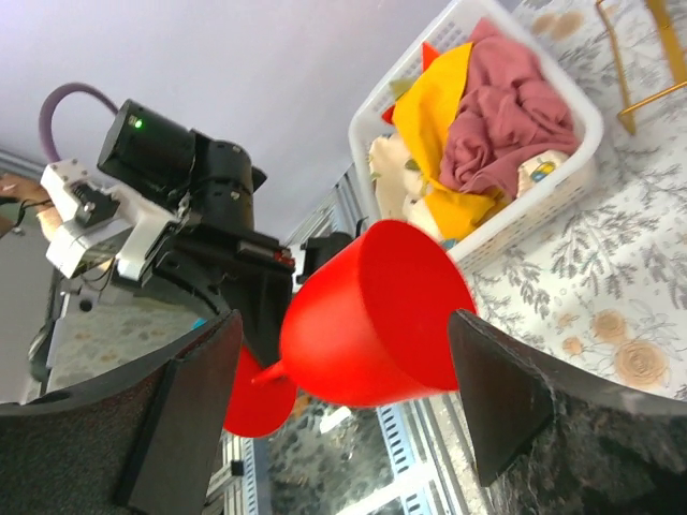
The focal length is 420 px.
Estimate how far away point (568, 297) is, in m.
0.429
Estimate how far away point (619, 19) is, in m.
0.478
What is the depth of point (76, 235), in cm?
25.4
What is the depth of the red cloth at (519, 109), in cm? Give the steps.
Actual size ≈ 14.2 cm
Endpoints: (501, 189), (533, 52)
Size in pixels = √((533 - 501)² + (189 - 52)²) = 141 px
Depth = focal length · actual size / size in pixels = 420 · 14.2 / 141 = 42.3 cm
